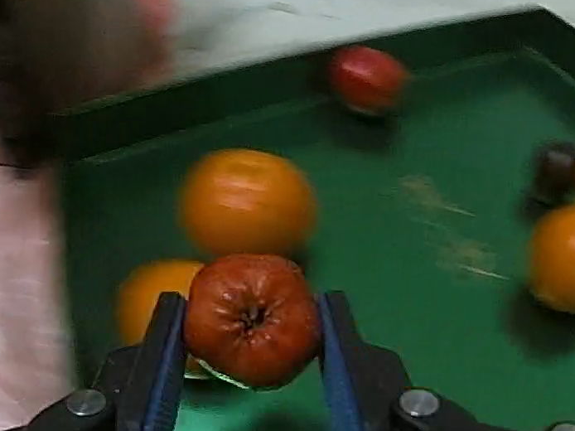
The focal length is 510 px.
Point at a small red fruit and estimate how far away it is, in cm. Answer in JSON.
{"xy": [369, 79], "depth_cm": 23.6}
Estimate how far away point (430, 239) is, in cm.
19.5
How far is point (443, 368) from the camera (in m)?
0.154
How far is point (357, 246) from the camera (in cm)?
19.7
